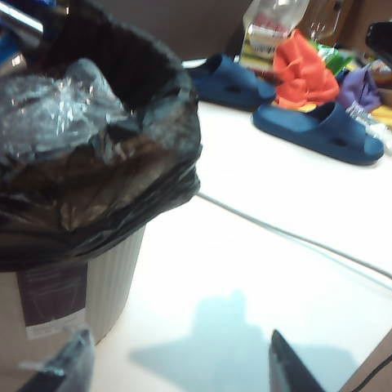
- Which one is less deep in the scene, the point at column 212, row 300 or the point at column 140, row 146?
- the point at column 140, row 146
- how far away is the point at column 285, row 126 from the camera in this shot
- 76 cm
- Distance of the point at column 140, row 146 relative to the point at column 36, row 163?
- 5 cm
